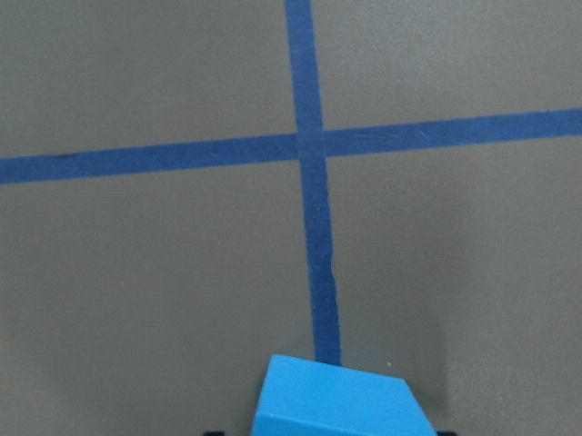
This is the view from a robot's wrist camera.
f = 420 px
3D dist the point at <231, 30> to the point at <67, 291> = 119 mm
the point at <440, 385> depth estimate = 157 mm
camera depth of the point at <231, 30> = 161 mm
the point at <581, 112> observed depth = 156 mm
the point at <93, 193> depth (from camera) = 163 mm
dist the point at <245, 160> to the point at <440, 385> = 112 mm
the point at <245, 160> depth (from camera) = 160 mm
